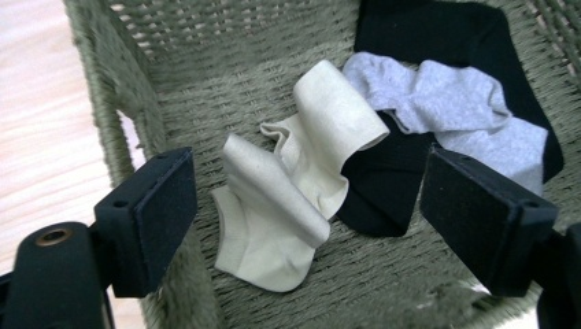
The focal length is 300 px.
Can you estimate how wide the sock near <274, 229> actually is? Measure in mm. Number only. 93
